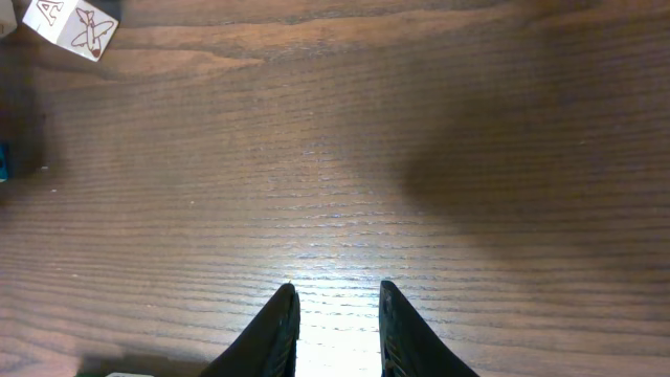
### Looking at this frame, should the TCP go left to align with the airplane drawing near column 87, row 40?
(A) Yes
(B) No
A

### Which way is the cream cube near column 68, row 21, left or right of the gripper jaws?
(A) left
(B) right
A

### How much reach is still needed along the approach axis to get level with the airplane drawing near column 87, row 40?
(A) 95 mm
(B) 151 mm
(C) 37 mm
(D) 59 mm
B

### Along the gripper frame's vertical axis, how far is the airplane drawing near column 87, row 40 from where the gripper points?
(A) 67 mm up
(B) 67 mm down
A

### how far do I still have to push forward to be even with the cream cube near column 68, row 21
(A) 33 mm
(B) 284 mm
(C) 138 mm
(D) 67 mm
C

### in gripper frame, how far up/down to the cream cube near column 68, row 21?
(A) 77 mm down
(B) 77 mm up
B

